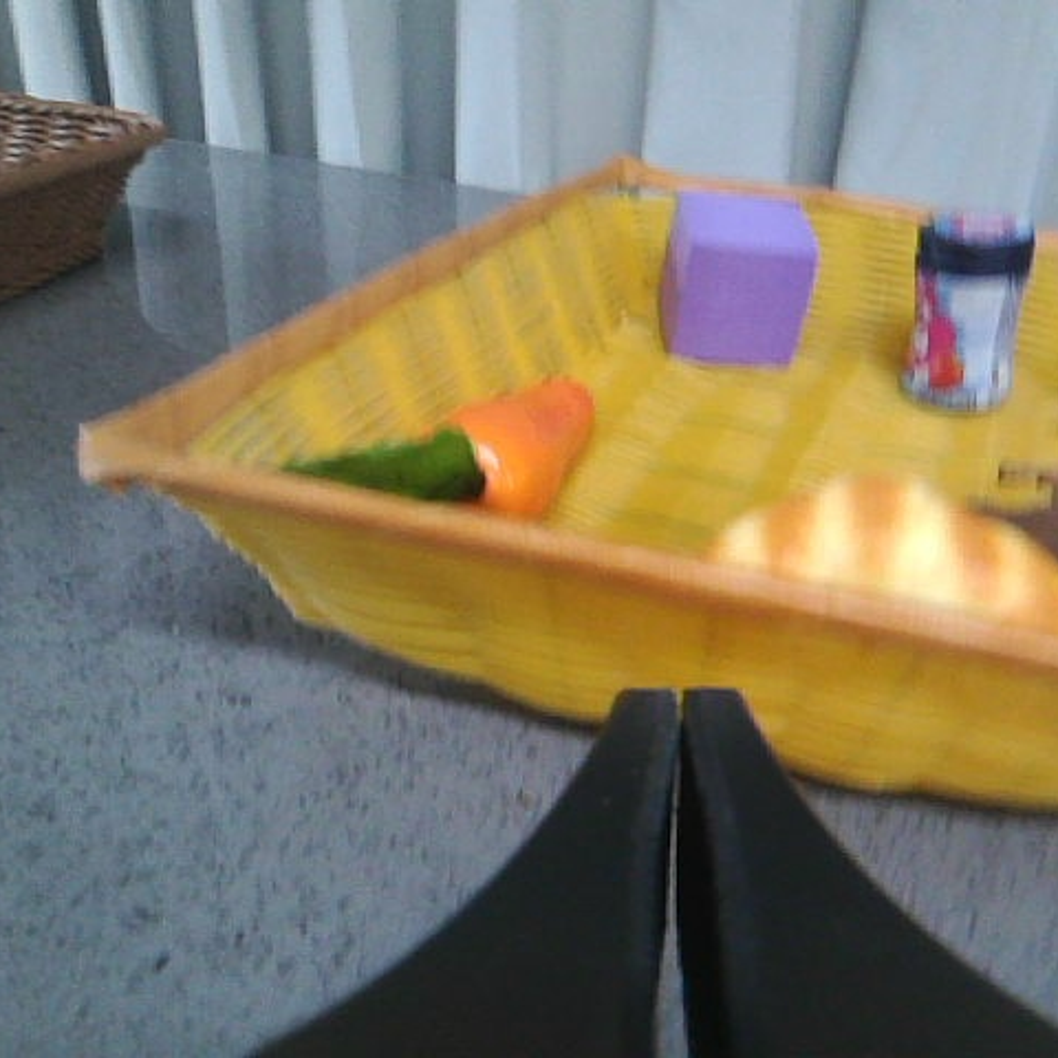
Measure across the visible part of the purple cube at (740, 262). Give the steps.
Real span ≈ 7.9 cm
Edges: (727, 362), (750, 197)
Span in the image = sqrt((750 - 727)^2 + (362 - 197)^2) = 167 px
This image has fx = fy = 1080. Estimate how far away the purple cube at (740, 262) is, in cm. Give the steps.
Depth = focal length * real span / span in the image = 1080 * 7.9 / 167 = 51.1 cm
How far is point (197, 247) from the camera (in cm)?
58.9
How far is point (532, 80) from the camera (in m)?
0.734
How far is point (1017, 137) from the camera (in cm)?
68.1
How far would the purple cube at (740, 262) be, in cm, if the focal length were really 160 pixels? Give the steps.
Depth = focal length * real span / span in the image = 160 * 7.9 / 167 = 7.6 cm
